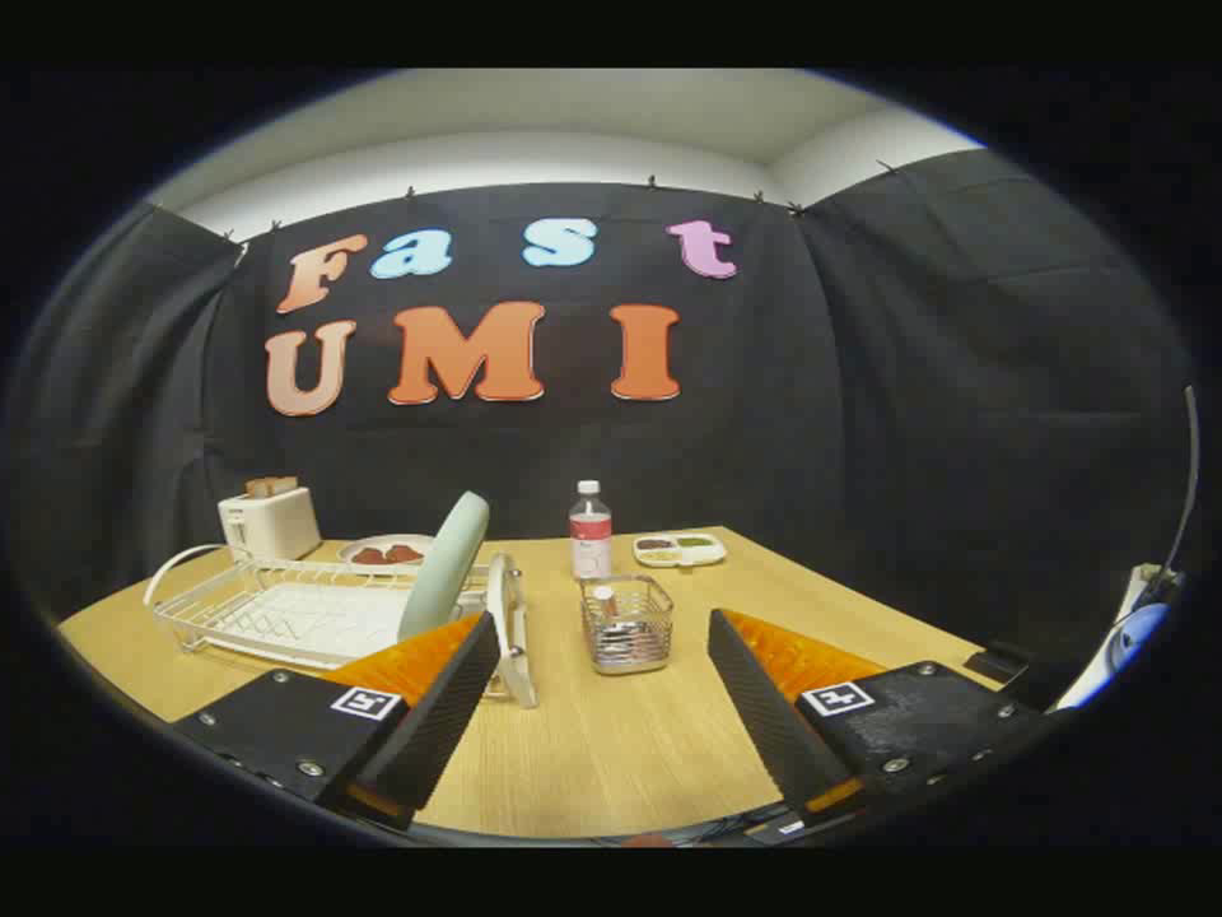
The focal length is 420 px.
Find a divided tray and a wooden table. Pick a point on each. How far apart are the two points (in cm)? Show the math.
Divided tray: pixel (679, 549), depth ≈ 68.8 cm
Wooden table: pixel (593, 752), depth ≈ 23.9 cm
Difference across the image ≈ 17.1 cm
Depth difference = 68.8 - 23.9 = 44.9 cm
Total distance = √(difference across the image² + depth difference²) = √(17.1² + 44.9²) = 48.0 cm
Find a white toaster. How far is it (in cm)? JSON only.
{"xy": [270, 520], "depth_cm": 54.4}
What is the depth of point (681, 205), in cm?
81.6
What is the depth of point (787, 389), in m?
0.872
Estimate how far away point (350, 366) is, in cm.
78.5
